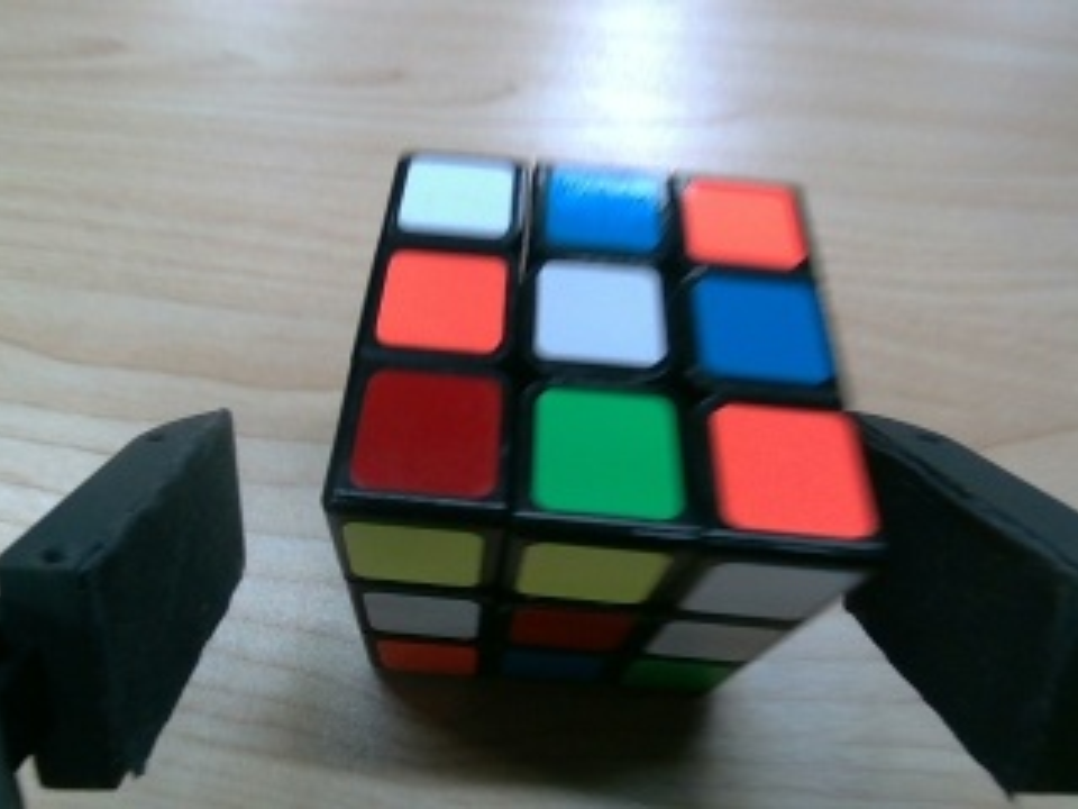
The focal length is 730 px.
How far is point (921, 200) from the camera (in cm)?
18.6
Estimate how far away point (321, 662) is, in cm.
11.9
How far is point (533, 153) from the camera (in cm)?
19.3
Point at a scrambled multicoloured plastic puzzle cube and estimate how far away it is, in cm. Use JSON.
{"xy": [597, 493], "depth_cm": 6.6}
